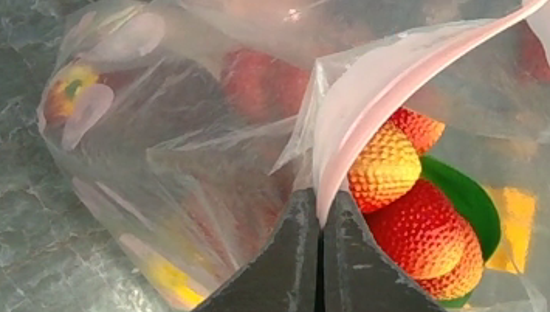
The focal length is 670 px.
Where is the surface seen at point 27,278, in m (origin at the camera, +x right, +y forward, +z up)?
(-0.131, 0.373, -0.065)

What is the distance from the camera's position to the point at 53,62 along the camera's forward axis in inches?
14.83

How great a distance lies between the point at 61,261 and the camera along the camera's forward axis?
1.252 feet

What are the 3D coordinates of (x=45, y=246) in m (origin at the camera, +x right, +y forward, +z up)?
(-0.123, 0.377, -0.048)

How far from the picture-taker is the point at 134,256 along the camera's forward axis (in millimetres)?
388

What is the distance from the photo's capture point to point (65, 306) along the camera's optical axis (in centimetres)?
38.3

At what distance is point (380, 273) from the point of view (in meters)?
0.096

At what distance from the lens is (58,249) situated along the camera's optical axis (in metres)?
0.380

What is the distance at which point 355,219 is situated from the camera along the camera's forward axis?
0.402 ft

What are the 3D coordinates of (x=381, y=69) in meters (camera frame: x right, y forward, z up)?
(0.023, 0.140, 0.018)

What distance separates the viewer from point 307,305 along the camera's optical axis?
8.5cm

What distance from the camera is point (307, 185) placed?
0.466 feet
